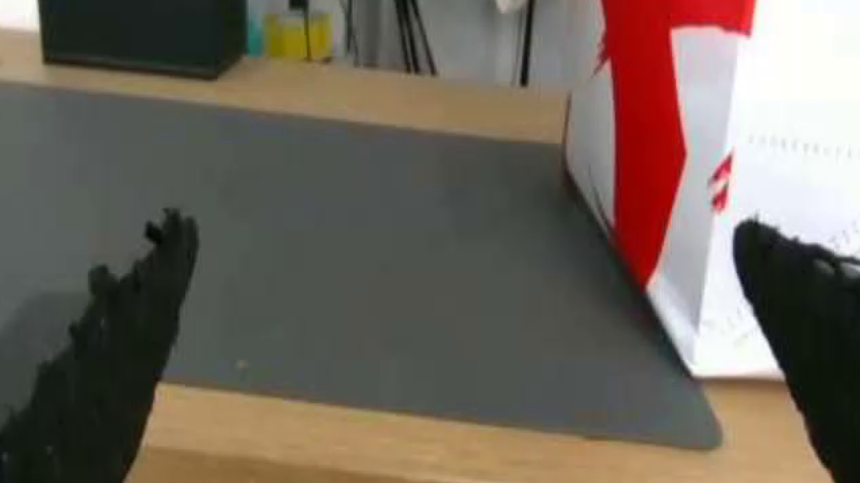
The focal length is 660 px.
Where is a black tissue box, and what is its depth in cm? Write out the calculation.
Location: (112, 12)
Endpoints: (39, 1), (244, 22)
Size in pixels = √((244 − 39)² + (22 − 1)²) = 206 px
Physical size ≈ 22.8 cm
Distance from the camera = focal length × physical size ÷ size in pixels = 660 × 22.8 ÷ 206 = 73.0 cm
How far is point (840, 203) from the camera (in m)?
0.310
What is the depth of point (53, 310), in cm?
8.9
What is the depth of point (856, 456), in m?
0.096
